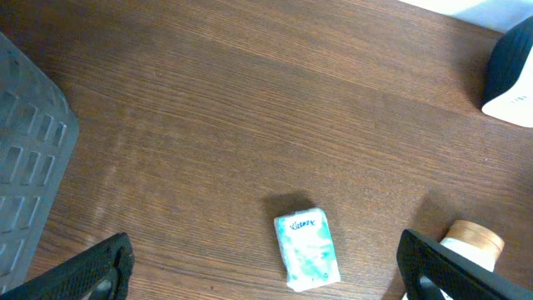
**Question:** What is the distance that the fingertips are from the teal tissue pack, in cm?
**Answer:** 19.4

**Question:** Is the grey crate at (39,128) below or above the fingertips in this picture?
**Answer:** above

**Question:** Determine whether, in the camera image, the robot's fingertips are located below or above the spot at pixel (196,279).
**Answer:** above

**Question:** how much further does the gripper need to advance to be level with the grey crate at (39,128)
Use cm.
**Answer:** 13.1

